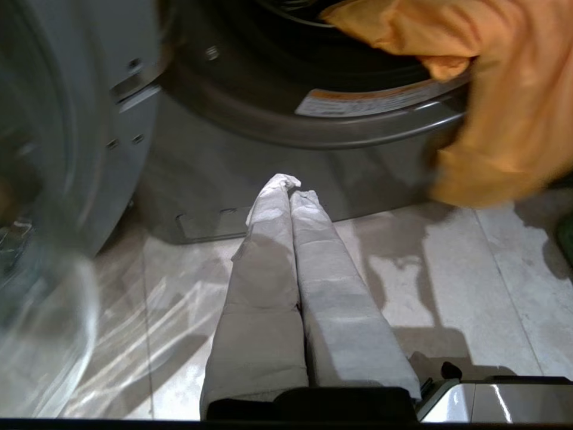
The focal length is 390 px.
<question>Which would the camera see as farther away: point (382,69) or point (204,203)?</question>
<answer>Point (204,203), I'd say.</answer>
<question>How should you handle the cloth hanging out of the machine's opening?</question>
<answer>Pinch a good fold of it and pull gently so it doesn't snag on the rim or drag on the floor.</answer>
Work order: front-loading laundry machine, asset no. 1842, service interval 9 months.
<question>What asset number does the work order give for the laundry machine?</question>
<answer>Asset no. 1842</answer>
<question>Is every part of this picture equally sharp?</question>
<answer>No, the hanging cloth and the left side look blurred, while the middle is clearer.</answer>
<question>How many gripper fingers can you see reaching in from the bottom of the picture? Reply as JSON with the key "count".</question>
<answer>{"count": 2}</answer>
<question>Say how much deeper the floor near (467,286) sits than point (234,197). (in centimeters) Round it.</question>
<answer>Estimated 16cm.</answer>
